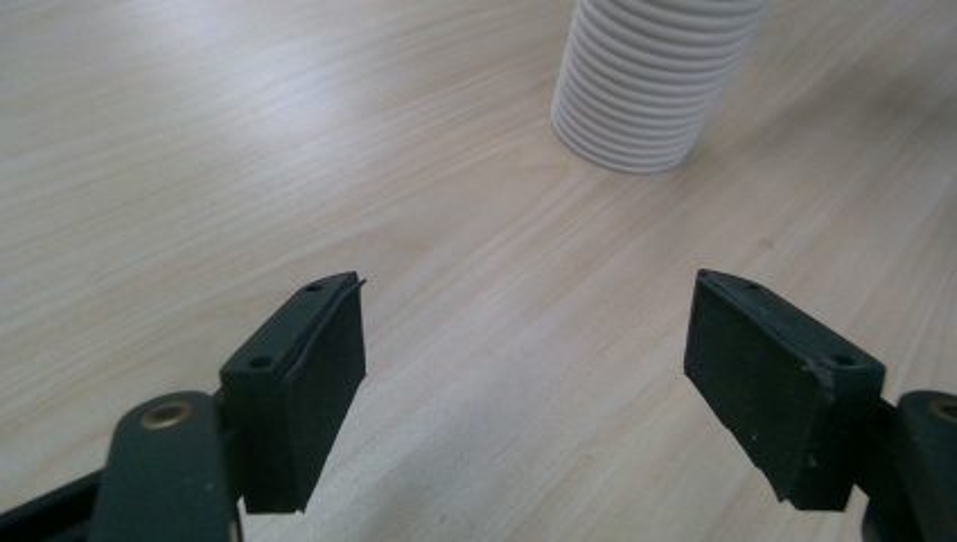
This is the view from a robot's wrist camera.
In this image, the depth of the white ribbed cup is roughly 197 mm.
